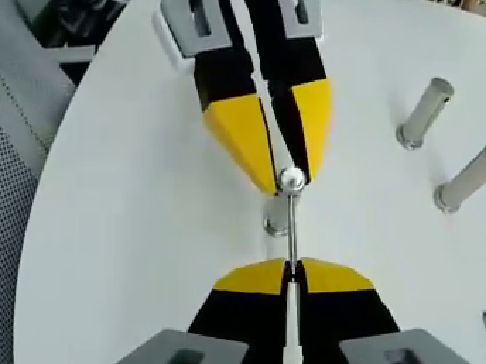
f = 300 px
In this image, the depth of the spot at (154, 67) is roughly 263 millimetres.
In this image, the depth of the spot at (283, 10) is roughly 122 millimetres.
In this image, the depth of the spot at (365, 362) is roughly 52 millimetres.
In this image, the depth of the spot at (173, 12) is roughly 109 millimetres.
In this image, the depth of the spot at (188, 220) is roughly 192 millimetres.
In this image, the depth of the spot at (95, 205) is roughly 194 millimetres.
